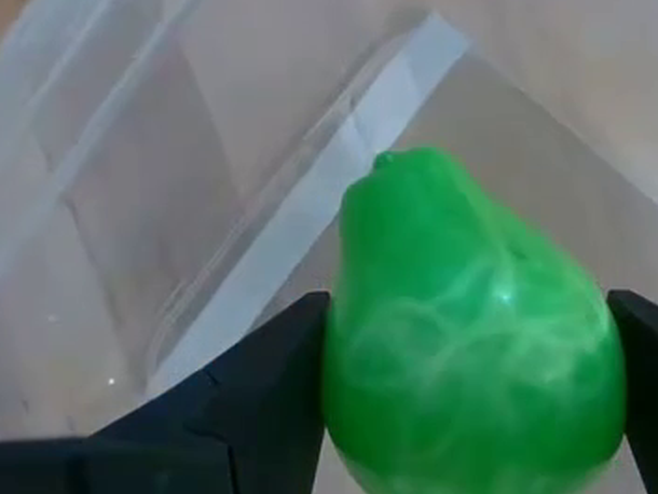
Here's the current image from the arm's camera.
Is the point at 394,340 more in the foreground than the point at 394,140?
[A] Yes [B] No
A
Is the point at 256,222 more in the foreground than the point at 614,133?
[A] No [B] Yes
A
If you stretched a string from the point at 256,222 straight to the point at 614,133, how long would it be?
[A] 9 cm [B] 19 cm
A
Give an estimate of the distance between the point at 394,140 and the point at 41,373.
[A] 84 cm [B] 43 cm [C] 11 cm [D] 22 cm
C
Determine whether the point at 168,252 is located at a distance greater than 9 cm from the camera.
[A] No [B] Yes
B
